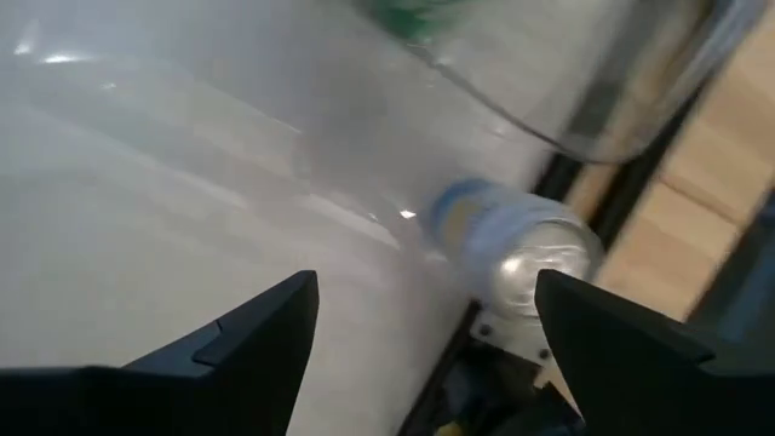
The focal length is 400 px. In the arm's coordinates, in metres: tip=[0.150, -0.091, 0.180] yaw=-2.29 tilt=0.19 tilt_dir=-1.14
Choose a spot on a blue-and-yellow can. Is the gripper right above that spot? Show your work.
Blue-and-yellow can: at (515, 248)
Going straight down, the gripper lands at: (388, 195)
Offset right in the picture ≈ 0.055 m
Offset up in the picture ≈ -0.011 m
Picture right, in the arm's axes = (cos(yaw), sin(yaw)) = (cos(-2.29), sin(-2.29)) = (-0.659, -0.752)
Picture up, in the arm's axes = (-sin(yaw), cos(yaw)) = (0.752, -0.659)
Move = offset right * picture right + offset up * picture up = 0.055 * (-0.659, -0.752) + (-0.011) * (0.752, -0.659) = (-0.045, -0.034) m
New position = tip + move = (0.150, -0.091) + (-0.045, -0.034) = (0.105, -0.125) m
Distance to move = sqrt((-0.045)^2 + (-0.034)^2) = 0.056 m
Lined up (within 0.02 m)? 0.056 >= 0.02, so no
